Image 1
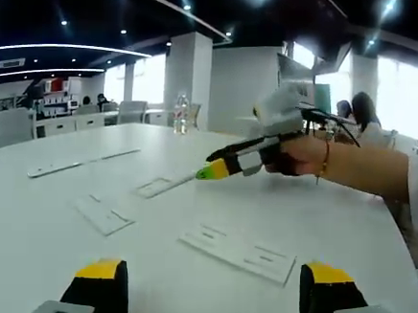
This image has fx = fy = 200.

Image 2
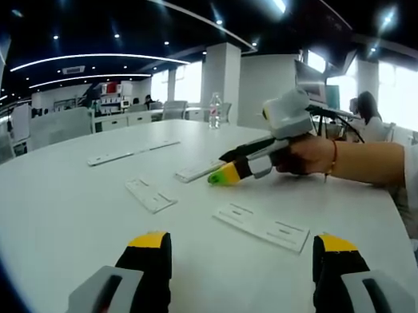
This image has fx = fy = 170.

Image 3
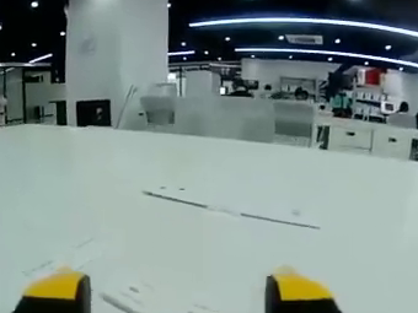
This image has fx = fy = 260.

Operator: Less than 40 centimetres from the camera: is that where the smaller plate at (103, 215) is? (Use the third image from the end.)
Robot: Yes.
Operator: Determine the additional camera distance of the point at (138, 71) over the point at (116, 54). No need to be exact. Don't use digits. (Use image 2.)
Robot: Two hundred thirty-two centimetres.
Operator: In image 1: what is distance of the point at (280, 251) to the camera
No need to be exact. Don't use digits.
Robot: Seventeen centimetres.
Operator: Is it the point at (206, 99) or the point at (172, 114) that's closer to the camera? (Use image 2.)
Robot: The point at (172, 114).
